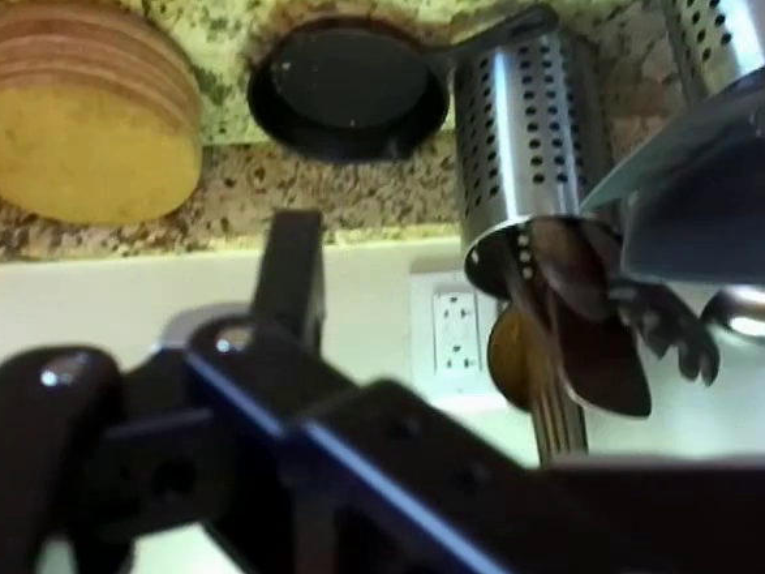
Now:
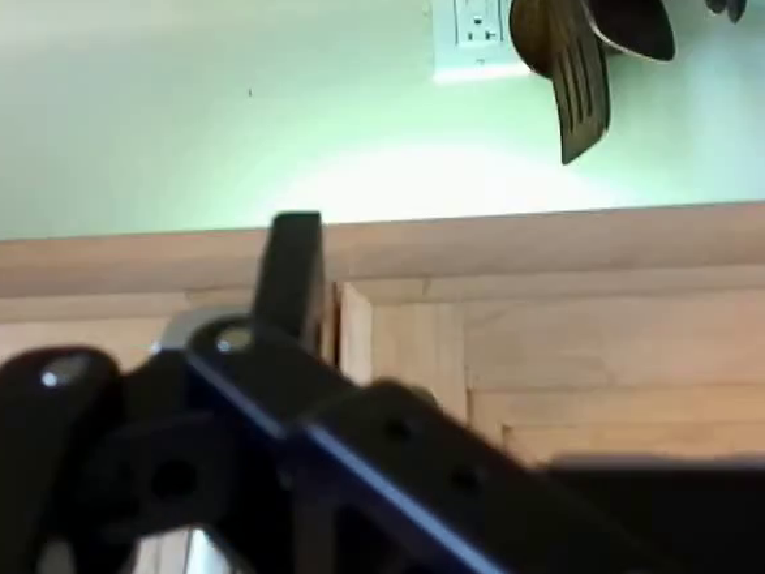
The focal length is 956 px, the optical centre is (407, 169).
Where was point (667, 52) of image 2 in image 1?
[644, 408]
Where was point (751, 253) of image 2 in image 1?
out of view
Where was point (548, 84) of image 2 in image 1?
[527, 419]
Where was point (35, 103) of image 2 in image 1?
hidden
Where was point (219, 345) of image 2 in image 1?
on the gripper
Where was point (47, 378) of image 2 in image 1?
on the gripper
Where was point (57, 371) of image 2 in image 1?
on the gripper
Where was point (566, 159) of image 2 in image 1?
hidden
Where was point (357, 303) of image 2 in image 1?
out of view
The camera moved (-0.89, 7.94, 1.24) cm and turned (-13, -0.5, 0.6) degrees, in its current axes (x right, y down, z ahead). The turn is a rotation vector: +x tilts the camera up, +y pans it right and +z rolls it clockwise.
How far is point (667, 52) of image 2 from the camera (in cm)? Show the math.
In image 1: (644, 408)
Lens distortion: small
Corrected for the turn = (644, 408) rotated by (13, 0.5, -0.6) degrees = (647, 184)
Disparity in y = 184 − 52 = 132 px
Pixels from centre = 184 − 169 = 15 px
Depth = (focal length × move down − pixels from centre × move ahead) ÷ disparity = (956 × 7.94 − 15 × 1.24) ÷ 132 = (7590.64 − 18.6) ÷ 132 = 7572.04 ÷ 132 = 57.4 cm
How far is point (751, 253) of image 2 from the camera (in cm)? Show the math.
In image 1: out of view, so can't triangulate
Depth ≈ 29.6 cm
